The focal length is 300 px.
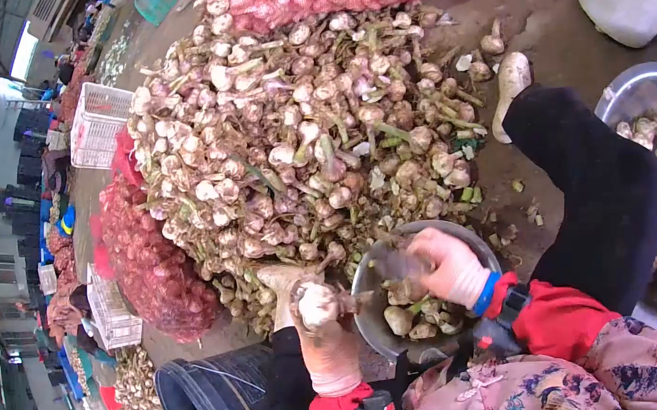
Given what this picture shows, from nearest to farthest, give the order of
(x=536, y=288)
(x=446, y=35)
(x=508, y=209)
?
(x=536, y=288), (x=508, y=209), (x=446, y=35)

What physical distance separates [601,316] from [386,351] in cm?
45.2

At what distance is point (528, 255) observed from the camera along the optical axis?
0.573m

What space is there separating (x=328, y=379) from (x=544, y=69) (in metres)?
0.879

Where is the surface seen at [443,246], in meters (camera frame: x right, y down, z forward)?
(0.153, 0.056, 0.370)

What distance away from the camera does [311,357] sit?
342mm

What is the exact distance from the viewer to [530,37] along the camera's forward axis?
569mm

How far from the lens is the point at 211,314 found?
91.9 centimetres

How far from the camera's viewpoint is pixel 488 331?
11.76 inches

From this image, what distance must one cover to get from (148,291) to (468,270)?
37.89 inches

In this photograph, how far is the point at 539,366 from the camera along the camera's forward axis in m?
0.220

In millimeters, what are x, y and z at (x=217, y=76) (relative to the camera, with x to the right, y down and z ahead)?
(-260, -284, 585)

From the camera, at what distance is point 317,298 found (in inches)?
13.55

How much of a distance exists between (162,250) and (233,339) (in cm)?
45.8

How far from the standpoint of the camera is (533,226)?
0.559 meters

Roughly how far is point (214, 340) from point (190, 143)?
3.072 feet

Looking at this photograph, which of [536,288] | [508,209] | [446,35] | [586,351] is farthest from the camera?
[446,35]

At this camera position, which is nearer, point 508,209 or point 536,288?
point 536,288

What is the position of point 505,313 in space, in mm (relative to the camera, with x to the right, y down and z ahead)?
(218, 141, 303)

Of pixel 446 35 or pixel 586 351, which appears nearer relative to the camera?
pixel 586 351

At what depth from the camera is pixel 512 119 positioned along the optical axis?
46.8 cm

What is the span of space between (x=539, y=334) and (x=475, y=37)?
75.1 centimetres
